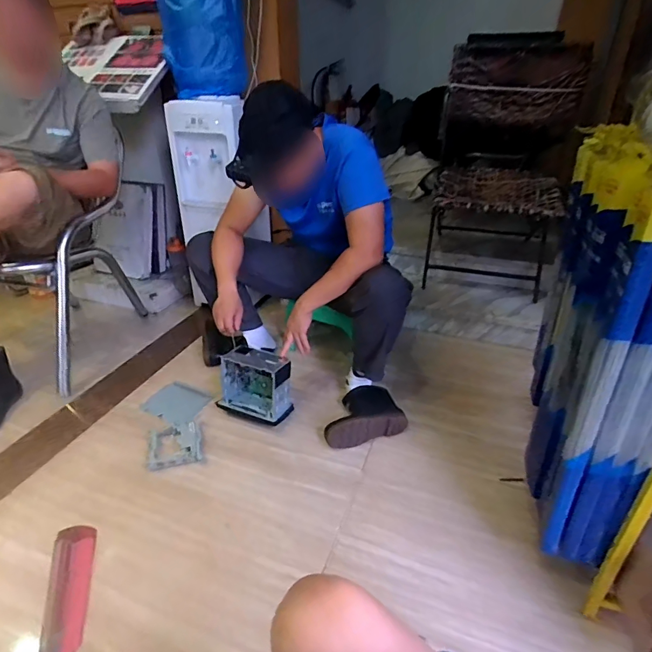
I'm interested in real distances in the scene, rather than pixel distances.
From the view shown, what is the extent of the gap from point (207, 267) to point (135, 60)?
31.28 inches

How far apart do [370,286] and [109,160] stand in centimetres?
99.7

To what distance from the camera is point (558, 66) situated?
109.4 cm

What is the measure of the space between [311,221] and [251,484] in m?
0.697

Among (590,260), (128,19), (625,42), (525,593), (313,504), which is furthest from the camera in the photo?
(128,19)

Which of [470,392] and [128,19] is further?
[128,19]

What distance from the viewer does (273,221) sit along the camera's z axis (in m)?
1.678

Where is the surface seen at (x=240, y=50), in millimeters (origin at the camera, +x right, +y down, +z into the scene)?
(-263, -848, 1322)

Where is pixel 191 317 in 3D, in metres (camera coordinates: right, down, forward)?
(-0.558, -0.037, 1.778)

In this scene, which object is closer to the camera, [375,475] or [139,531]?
[139,531]

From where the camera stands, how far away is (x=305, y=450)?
45.61 inches

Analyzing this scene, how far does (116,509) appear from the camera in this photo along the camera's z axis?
96.3 centimetres

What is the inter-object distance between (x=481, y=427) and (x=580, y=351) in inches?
22.59

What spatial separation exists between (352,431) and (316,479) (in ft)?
0.502

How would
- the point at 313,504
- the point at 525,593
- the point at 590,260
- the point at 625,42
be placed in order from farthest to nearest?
the point at 625,42 → the point at 313,504 → the point at 525,593 → the point at 590,260

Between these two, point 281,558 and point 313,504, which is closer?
point 281,558

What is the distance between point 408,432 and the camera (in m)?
1.189

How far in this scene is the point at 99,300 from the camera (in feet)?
5.955

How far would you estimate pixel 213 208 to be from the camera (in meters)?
1.564

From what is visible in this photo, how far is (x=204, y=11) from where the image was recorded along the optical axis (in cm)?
125.3

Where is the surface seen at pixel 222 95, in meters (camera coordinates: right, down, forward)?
(-0.332, -0.742, 1.385)

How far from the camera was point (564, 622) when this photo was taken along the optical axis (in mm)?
791

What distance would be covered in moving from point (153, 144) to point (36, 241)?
1.968 feet
